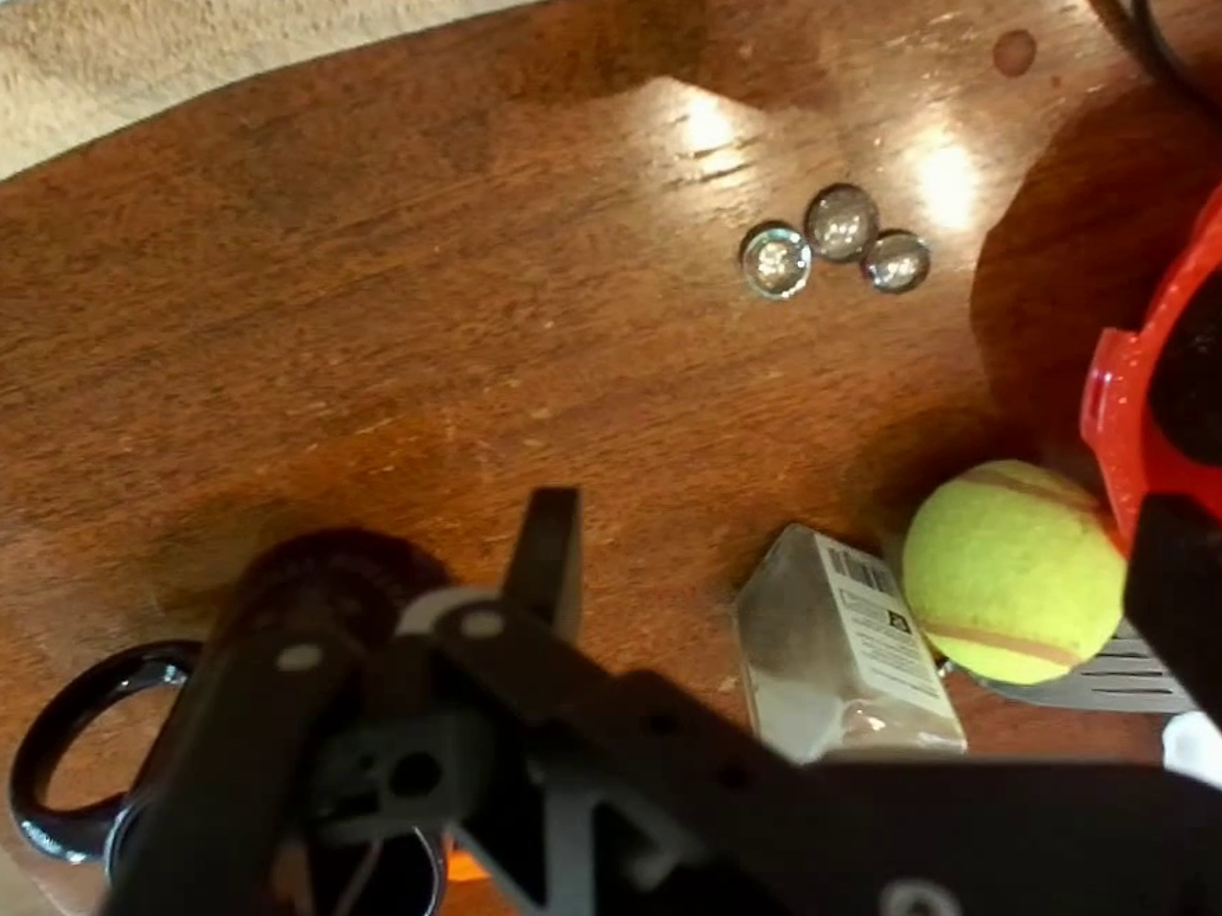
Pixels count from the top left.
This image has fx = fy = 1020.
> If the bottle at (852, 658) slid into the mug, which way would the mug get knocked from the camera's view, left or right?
Left
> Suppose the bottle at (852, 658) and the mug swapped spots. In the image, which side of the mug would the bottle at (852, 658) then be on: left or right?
Left
